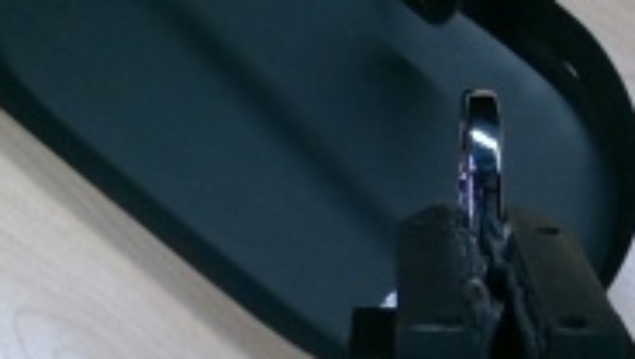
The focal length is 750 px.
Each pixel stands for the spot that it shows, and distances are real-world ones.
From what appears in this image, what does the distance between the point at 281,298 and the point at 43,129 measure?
0.352 ft

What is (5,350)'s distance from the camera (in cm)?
28.4

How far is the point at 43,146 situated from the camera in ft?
1.005

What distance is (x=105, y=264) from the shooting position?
290 millimetres

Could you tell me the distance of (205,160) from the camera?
0.296m

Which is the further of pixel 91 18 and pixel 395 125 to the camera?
pixel 91 18

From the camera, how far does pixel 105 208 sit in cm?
29.6

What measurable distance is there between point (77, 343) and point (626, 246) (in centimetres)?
19.9

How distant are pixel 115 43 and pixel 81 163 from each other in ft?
0.169

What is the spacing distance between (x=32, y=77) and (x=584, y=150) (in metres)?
0.217

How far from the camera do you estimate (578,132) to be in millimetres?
283

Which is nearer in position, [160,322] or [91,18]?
[160,322]

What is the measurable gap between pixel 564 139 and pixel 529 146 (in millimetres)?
14

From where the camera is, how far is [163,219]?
290 millimetres

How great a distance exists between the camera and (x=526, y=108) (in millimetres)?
288

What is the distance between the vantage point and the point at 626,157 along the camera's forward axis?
0.261m

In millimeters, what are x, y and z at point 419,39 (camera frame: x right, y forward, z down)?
(41, 300, -55)

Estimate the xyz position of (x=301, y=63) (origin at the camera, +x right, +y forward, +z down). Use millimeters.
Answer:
(-5, 303, -45)

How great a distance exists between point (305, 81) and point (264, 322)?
9.6cm

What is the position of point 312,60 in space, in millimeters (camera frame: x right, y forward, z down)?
(-1, 303, -46)
